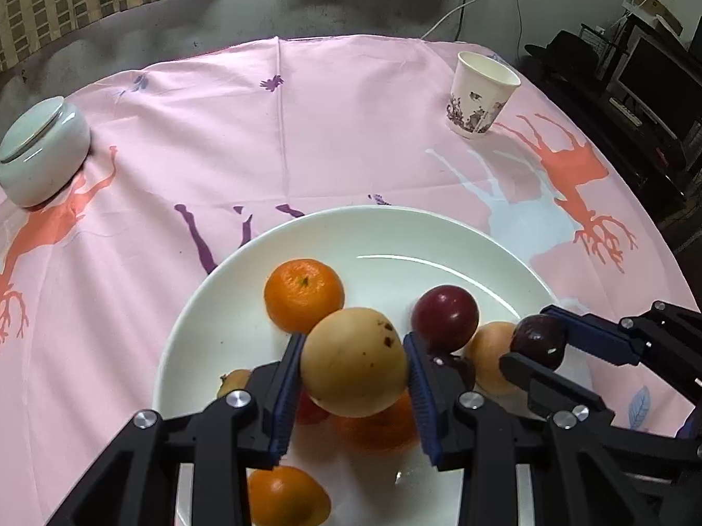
Measuring x from the photo's centre, increasing to the right, is the paper cup's horizontal error negative or positive?
positive
In a depth map coloured red for near and blue for far, would the paper cup be redder than the yellow pear?
no
If the arm adds an item to the right end of the row formed by the yellow pear and the tan fruit at (489,355), which one does it go next to, the tan fruit at (489,355) or the yellow pear?
the tan fruit
If this image were split down the middle into two tiles, which tile would hold the paper cup, left or right?
right
Ranked by vertical place in the image, with rank 1 nearest the top edge, which of the paper cup or the red plum has the lower-numbered rank?
the paper cup
